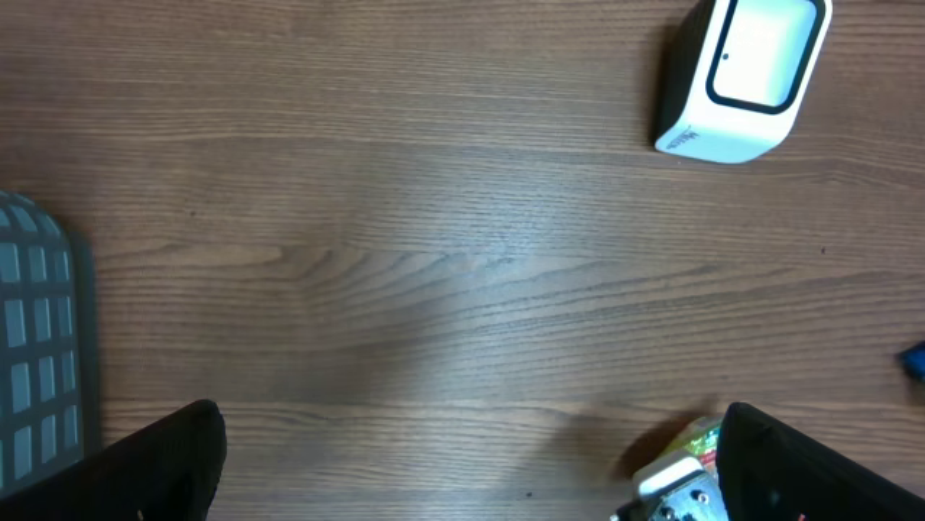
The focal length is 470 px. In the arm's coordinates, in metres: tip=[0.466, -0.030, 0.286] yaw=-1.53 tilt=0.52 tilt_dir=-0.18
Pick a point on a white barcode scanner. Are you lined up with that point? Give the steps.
White barcode scanner: at (746, 45)
Spot straight below the gripper: (417, 320)
Error right in the picture ≈ 0.231 m
Error up in the picture ≈ 0.206 m
Picture right, in the arm's axes = (cos(yaw), sin(yaw)) = (cos(-1.53), sin(-1.53)) = (0.041, -0.999)
Picture up, in the arm's axes = (-sin(yaw), cos(yaw)) = (0.999, 0.041)
Move = error right × picture right + error up × picture up = 0.231 × (0.041, -0.999) + 0.206 × (0.999, 0.041) = (0.215, -0.222) m
New position = tip + move = (0.466, -0.030) + (0.215, -0.222) = (0.681, -0.252) m
Distance to move = √(0.215² + (-0.222)²) = 0.309 m
Lined up (within 0.02 m)? 0.309 ≥ 0.02, so no
